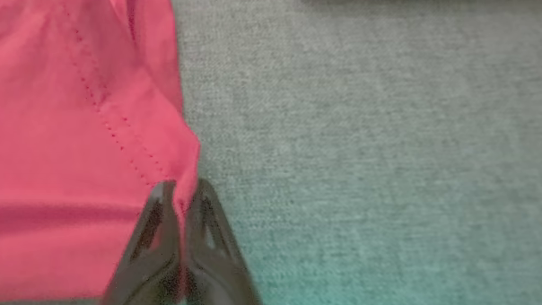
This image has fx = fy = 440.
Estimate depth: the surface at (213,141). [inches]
4.6in
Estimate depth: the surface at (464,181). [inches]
4.7in
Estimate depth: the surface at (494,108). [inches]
5.2in
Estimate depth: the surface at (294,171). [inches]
4.5in
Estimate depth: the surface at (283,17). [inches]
5.7in
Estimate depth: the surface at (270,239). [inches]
4.1in
